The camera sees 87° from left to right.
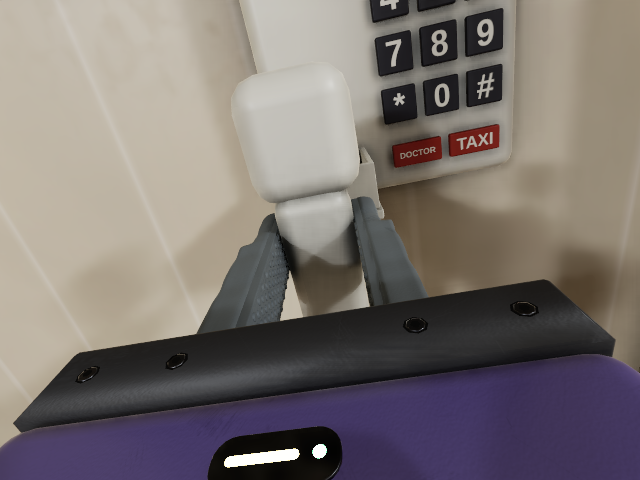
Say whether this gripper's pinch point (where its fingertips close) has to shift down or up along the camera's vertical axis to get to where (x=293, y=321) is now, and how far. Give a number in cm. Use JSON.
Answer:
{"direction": "down", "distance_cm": 2.6}

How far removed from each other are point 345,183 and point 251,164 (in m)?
0.040

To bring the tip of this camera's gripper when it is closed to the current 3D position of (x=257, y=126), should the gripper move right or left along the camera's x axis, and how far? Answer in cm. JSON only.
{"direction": "left", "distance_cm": 2.5}

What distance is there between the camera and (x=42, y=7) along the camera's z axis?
0.877ft

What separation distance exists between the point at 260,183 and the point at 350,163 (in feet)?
0.127

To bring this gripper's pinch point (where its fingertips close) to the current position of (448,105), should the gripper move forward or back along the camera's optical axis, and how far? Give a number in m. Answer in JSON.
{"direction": "forward", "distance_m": 0.066}

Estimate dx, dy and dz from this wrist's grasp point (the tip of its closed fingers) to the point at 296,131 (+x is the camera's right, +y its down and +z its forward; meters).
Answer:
(-0.010, -0.035, -0.053)

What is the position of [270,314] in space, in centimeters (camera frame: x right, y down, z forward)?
(-1.8, 2.7, 12.1)

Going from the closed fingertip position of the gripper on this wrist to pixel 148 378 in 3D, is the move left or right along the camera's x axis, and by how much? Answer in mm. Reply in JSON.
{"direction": "left", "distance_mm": 36}

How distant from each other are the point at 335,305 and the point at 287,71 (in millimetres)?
107

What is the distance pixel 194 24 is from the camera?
0.271 meters

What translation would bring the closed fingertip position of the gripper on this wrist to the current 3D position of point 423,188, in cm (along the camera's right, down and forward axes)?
(9.9, -4.2, 13.9)

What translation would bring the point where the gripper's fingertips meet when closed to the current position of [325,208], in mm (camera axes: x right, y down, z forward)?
(2, -6, -38)

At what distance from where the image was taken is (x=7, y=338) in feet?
1.344

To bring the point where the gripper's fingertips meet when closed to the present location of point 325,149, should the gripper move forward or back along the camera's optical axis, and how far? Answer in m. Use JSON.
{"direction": "back", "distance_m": 0.050}

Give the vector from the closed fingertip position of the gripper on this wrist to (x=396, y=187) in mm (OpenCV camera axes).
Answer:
(73, -42, 139)

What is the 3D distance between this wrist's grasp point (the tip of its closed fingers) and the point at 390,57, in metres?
0.141

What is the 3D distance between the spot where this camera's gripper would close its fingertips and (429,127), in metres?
0.140

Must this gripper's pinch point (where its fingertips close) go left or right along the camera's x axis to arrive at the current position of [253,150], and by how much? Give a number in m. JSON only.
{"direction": "left", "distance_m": 0.028}

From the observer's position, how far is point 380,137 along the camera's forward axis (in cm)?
26.7
